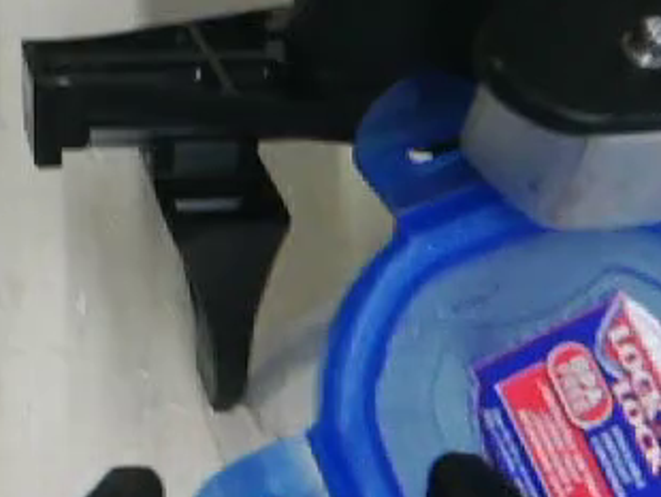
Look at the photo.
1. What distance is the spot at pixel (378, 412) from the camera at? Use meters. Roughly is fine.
0.16 m
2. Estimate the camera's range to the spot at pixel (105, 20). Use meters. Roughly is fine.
0.31 m
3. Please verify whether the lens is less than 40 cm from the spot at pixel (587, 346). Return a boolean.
true
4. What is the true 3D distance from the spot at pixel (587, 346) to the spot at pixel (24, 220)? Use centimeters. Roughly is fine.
19 cm
